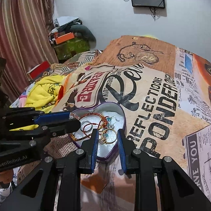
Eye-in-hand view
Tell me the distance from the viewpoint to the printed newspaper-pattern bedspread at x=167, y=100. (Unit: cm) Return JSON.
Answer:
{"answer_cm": 18.8}
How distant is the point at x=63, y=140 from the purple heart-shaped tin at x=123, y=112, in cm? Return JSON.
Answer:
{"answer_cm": 12.3}
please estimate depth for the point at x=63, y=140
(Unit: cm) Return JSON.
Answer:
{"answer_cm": 17.5}
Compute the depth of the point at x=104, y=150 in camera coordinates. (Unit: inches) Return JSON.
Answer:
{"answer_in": 5.1}
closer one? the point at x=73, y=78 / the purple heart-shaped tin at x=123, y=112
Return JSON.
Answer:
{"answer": "purple heart-shaped tin at x=123, y=112"}
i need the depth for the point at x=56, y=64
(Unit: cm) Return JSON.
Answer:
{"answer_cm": 90.9}
